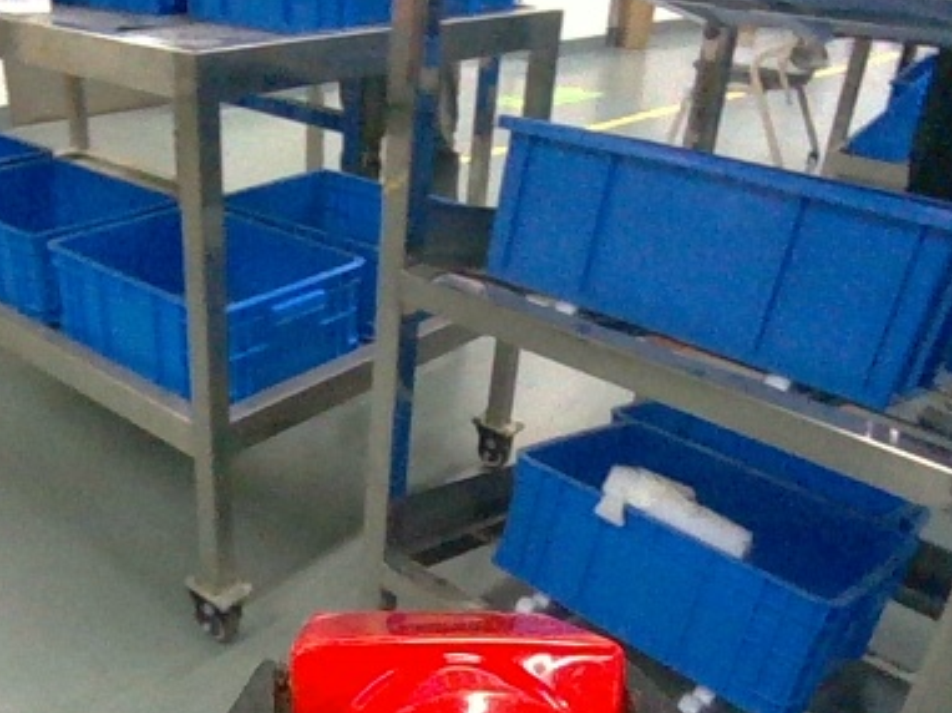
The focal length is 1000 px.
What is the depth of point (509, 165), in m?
1.11
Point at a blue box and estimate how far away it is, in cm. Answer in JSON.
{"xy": [763, 624], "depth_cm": 112.2}
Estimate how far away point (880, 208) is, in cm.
83.2
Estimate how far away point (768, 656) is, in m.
1.12
